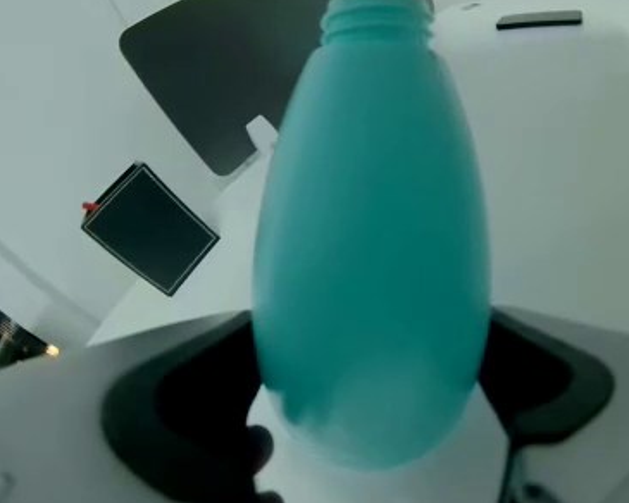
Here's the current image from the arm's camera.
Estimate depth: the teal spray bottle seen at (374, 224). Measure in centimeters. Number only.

6.2

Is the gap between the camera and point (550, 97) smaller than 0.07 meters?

No

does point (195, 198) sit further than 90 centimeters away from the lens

No

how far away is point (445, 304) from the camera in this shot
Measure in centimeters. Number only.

6.5

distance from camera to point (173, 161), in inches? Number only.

19.3

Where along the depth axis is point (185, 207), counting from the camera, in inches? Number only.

10.2

